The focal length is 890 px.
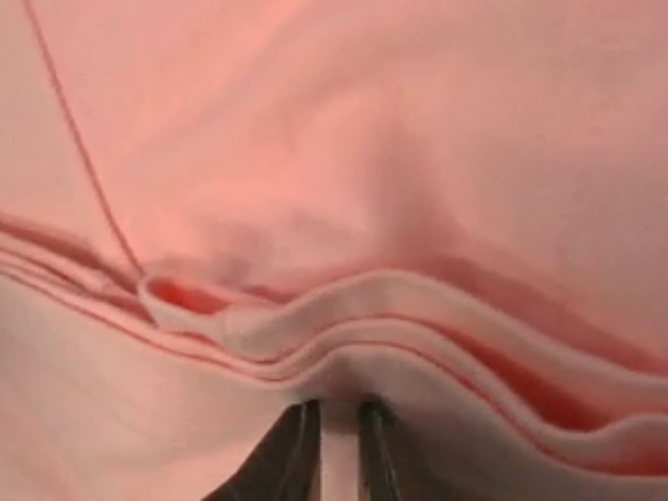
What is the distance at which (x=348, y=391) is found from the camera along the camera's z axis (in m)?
0.14

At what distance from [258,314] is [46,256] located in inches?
2.23

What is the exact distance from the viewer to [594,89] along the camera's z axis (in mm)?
106

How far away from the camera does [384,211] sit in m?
0.13

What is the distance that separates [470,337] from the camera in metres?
0.12

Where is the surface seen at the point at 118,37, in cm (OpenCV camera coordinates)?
(-3.6, -3.6, 15.2)

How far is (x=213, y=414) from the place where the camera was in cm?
16.0

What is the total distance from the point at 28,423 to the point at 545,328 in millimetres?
134

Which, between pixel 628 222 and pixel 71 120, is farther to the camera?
pixel 71 120

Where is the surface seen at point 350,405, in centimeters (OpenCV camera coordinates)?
(0.3, 2.5, 14.3)

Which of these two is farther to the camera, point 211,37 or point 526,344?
point 211,37

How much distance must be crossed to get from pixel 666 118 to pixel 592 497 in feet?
0.17

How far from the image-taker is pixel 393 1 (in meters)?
0.12

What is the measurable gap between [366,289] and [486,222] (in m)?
0.02

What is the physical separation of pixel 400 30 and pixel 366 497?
6.4cm

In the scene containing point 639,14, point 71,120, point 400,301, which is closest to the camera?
point 639,14

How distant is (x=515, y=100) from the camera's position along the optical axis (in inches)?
4.44

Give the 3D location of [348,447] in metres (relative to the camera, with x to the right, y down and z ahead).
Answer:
(0.002, 0.033, 0.148)

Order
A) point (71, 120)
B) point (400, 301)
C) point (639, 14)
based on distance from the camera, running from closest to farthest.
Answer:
point (639, 14)
point (400, 301)
point (71, 120)

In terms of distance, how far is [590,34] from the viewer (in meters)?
0.10

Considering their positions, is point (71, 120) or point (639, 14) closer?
point (639, 14)

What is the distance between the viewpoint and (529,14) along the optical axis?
109mm

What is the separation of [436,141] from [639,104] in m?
0.03
